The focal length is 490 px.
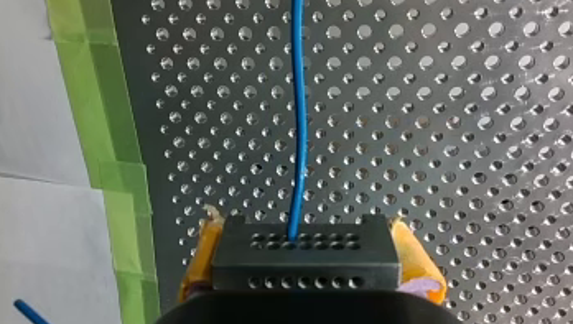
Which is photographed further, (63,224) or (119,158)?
(63,224)

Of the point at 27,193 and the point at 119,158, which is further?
the point at 27,193

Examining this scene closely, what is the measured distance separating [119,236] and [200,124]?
0.444ft

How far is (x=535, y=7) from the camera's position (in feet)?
0.965

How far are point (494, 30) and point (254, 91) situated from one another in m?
0.162

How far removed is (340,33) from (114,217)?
0.244 m

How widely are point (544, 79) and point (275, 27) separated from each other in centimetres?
17.5

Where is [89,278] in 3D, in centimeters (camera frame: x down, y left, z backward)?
(10.8, 18.2, -46.2)

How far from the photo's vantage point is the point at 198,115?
1.215 ft

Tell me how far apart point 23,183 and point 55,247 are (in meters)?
0.067

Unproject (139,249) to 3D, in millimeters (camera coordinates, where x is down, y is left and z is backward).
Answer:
(76, 127, -431)

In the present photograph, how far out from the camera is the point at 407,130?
34.2cm

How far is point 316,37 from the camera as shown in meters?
0.327

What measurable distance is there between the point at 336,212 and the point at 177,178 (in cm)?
12.9

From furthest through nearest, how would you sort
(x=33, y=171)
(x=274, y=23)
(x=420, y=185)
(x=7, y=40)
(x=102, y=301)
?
(x=102, y=301), (x=33, y=171), (x=7, y=40), (x=420, y=185), (x=274, y=23)

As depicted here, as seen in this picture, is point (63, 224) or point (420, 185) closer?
point (420, 185)

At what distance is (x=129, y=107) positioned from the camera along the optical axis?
37.8cm

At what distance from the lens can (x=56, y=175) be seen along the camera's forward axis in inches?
16.48

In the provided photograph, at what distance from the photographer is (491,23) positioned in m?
0.302

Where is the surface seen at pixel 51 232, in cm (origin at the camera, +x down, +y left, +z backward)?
(6.4, 21.1, -45.0)

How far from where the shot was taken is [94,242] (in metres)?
0.441

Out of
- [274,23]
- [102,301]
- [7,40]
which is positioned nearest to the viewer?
[274,23]

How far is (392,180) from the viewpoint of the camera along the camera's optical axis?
35.7 centimetres
